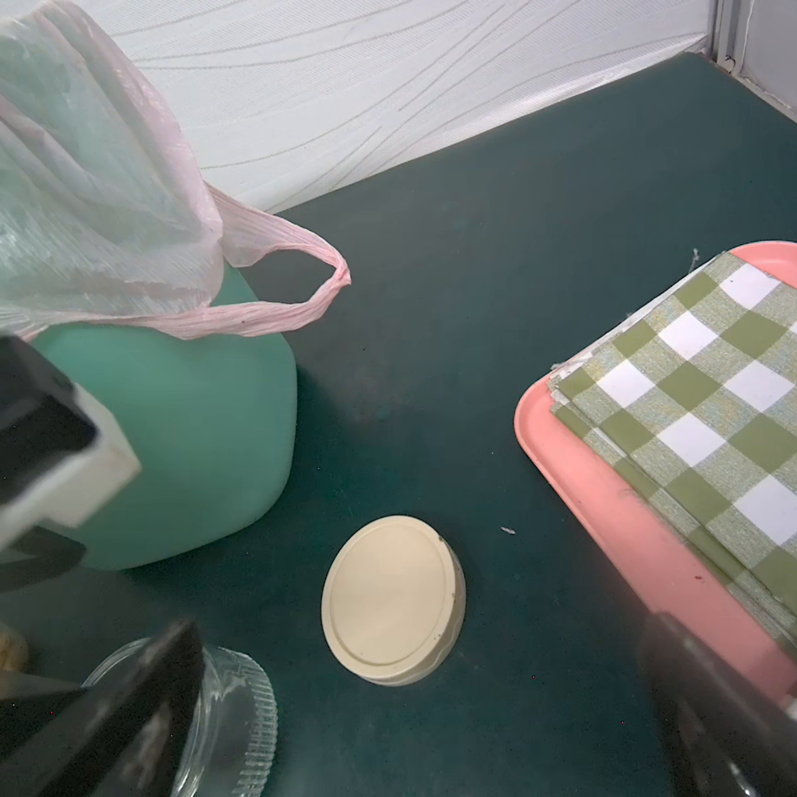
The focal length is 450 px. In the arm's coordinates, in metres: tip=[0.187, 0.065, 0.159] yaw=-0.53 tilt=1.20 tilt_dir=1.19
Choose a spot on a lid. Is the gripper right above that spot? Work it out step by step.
Lid: pixel (395, 579)
Where the gripper would land: (535, 727)
Offset right in the picture: about -0.065 m
Offset up in the picture: about 0.064 m
Picture right, in the arm's axes = (cos(yaw), sin(yaw)) = (cos(-0.53), sin(-0.53)) = (0.863, -0.506)
Picture up, in the arm's axes = (-sin(yaw), cos(yaw)) = (0.506, 0.863)
Move = offset right * picture right + offset up * picture up = -0.065 * (0.863, -0.506) + 0.064 * (0.506, 0.863) = (-0.024, 0.088) m
Target = tip + move = (0.187, 0.065) + (-0.024, 0.088) = (0.163, 0.153) m
Distance to move = sqrt((-0.024)^2 + 0.088^2) = 0.091 m
Lined up (within 0.02 m)? 0.091 >= 0.02, so no
